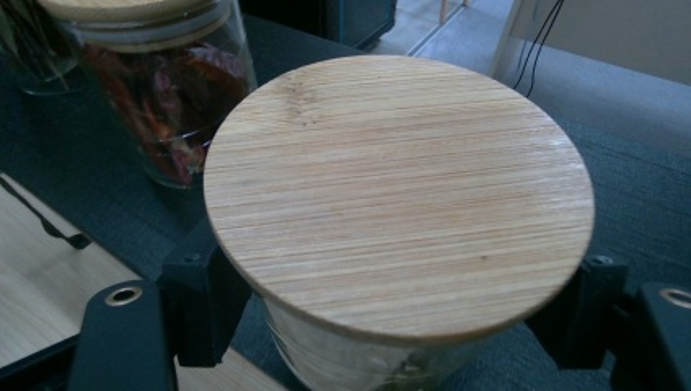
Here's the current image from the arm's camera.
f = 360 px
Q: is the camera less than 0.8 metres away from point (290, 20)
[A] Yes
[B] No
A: B
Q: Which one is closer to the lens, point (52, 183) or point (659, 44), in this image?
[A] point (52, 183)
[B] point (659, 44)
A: A
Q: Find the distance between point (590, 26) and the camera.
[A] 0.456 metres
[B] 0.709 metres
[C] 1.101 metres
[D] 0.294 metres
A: C
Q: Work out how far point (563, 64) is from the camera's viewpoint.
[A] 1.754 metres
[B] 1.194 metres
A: A
